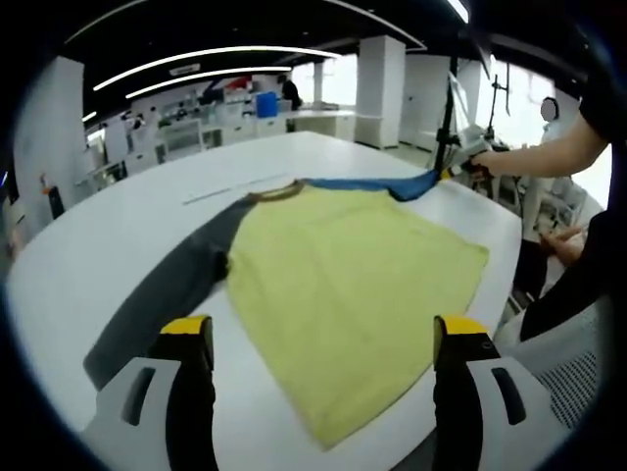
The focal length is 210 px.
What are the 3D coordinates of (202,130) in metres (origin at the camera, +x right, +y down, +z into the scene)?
(-1.263, -1.061, 1.746)

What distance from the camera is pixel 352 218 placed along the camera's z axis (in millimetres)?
363

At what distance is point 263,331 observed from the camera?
0.19 metres

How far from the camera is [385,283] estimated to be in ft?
0.81

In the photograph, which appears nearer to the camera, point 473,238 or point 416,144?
point 473,238

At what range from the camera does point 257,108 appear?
7.467 ft

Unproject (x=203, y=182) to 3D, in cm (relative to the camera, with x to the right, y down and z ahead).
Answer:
(-34.1, -14.0, 51.7)

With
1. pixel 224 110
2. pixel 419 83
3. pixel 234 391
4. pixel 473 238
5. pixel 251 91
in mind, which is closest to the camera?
pixel 234 391

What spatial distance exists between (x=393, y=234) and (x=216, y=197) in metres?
0.39

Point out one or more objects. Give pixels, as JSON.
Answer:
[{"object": "white worktop", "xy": [108, 245]}]

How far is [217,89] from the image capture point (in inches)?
171.05

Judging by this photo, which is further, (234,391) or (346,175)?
(346,175)

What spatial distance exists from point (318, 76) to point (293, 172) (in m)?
6.22

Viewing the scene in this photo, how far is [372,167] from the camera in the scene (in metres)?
0.62

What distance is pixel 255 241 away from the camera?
11.88 inches

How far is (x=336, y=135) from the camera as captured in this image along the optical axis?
288.9cm

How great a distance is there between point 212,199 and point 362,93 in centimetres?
452.5

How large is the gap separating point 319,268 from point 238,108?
238.5 cm
